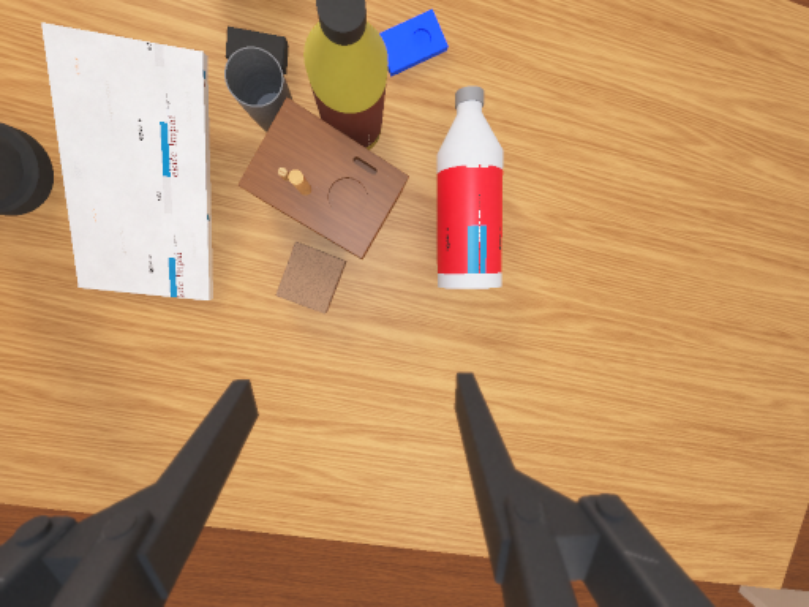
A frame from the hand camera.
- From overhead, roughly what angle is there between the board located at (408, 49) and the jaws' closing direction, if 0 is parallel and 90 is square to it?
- 25°
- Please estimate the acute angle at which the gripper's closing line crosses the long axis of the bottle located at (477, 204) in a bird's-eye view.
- 90°
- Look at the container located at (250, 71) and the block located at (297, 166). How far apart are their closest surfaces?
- 0.6cm
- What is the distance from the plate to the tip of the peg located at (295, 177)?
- 4.3cm
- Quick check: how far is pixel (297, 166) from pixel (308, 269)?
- 10.3cm
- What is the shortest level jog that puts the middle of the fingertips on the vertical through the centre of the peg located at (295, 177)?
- 12.1cm
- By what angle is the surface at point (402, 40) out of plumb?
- 90°
